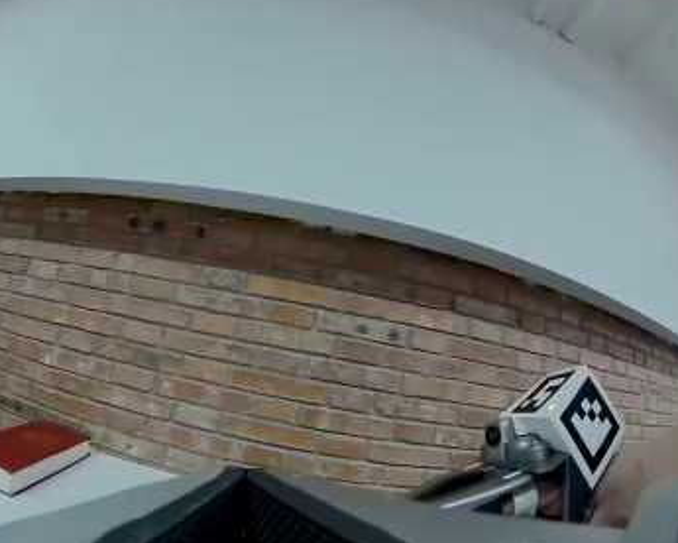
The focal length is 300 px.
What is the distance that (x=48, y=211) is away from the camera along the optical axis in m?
0.606

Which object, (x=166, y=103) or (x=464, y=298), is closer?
(x=166, y=103)

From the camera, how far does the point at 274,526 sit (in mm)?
66

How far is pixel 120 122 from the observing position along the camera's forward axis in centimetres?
59.4

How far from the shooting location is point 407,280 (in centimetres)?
81.1

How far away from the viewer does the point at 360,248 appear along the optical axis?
800 mm

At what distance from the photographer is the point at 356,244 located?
80.0 centimetres

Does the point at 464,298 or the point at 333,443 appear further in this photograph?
the point at 464,298

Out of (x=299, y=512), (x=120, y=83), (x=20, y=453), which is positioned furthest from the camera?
(x=120, y=83)

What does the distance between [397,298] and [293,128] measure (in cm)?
48.1

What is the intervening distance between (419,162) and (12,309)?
1.166 m

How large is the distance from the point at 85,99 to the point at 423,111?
0.912 meters

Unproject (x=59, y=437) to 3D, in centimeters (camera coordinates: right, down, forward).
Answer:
(-59.0, 35.5, 38.5)

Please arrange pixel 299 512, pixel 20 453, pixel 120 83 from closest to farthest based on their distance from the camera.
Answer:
pixel 299 512
pixel 20 453
pixel 120 83

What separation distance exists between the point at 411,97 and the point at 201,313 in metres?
0.793

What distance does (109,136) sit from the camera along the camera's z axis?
577 mm

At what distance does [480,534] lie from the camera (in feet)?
0.179

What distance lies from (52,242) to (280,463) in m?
0.880

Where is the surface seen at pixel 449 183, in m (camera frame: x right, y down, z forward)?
(0.269, -0.211, 0.749)

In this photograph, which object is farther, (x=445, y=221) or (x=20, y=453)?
(x=445, y=221)

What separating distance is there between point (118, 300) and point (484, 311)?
98.6cm

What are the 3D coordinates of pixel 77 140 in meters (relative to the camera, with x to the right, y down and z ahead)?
(-0.625, -0.380, 0.554)

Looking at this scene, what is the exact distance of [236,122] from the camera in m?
0.659
